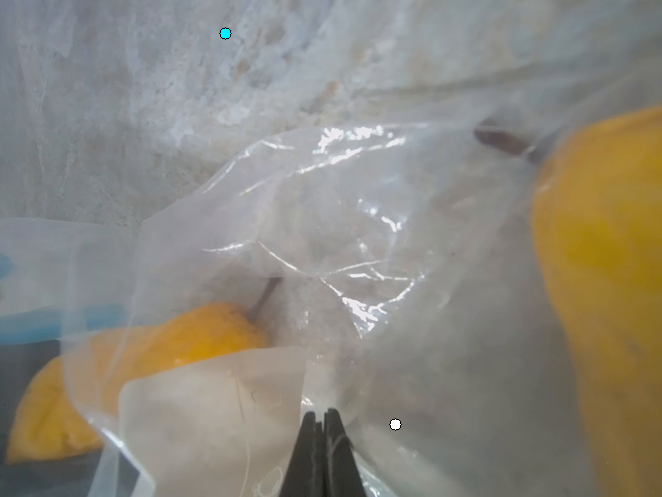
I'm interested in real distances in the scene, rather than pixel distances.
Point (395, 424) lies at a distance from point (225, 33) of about 5.9 inches.
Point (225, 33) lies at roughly 4.4 inches from the camera.
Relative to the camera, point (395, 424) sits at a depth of 3.7 inches.
